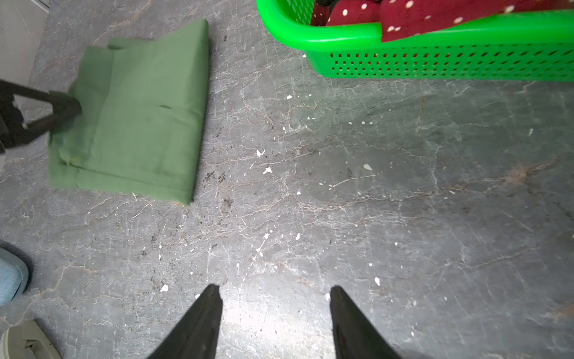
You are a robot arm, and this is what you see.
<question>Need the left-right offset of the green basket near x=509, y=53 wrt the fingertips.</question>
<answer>0.172 m to the right</answer>
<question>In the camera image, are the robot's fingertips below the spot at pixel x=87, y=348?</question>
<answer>no</answer>
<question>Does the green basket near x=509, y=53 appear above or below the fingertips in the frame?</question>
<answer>above</answer>
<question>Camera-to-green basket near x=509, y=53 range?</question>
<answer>0.150 m</answer>
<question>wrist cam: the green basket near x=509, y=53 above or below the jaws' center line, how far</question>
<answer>0.099 m up</answer>
